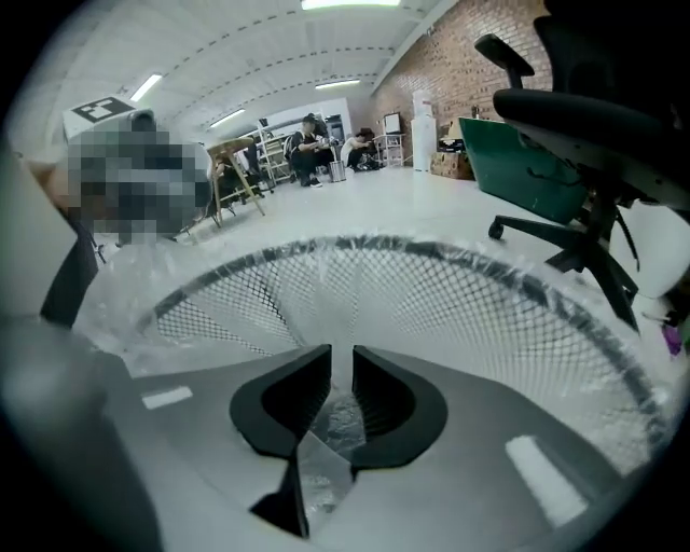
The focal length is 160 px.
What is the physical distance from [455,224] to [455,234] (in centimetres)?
10.1

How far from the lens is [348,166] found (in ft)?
10.427

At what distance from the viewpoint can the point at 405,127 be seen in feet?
8.651

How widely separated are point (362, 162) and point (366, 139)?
81.8cm

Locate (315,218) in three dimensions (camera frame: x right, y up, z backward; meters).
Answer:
(-0.182, 0.334, -0.985)

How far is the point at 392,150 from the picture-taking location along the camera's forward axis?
3.166 meters

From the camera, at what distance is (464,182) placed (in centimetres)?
136.9

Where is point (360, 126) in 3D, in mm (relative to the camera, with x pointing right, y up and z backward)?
(483, 4313, -3894)

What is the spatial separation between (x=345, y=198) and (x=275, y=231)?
655mm

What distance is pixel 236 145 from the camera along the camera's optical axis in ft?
3.495

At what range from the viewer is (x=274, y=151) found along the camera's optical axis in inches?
156.56

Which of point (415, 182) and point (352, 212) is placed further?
point (415, 182)

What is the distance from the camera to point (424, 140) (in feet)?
6.148

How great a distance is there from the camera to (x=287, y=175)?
4.432 m

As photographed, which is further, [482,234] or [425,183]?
[425,183]

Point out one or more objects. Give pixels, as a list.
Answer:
- mesh wall (452, 312)

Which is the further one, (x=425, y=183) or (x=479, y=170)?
(x=425, y=183)

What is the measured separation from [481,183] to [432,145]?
1442 mm
